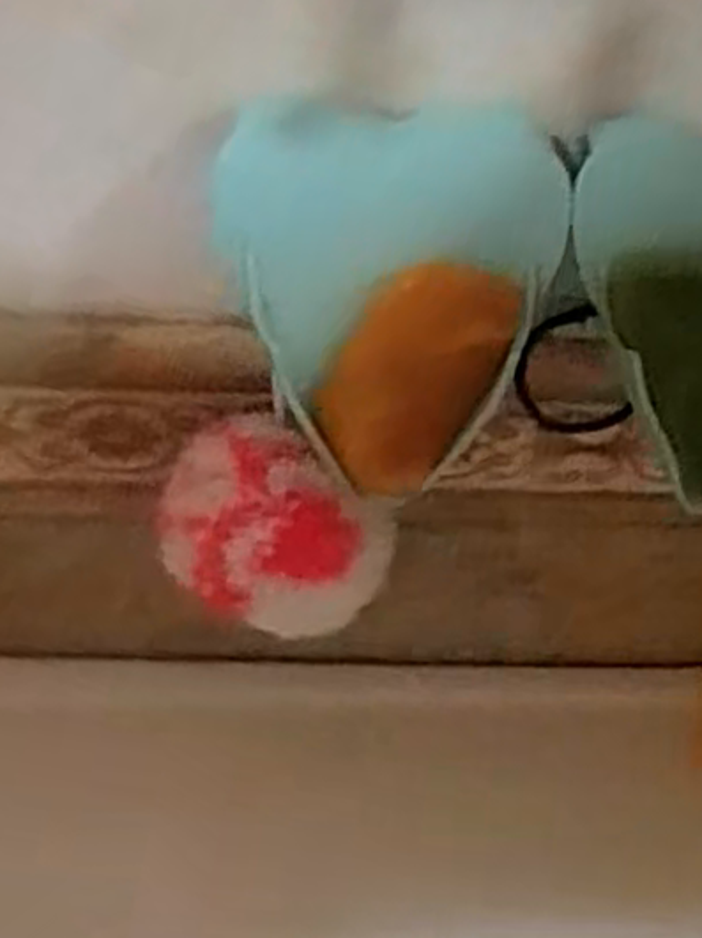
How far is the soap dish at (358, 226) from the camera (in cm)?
39.6
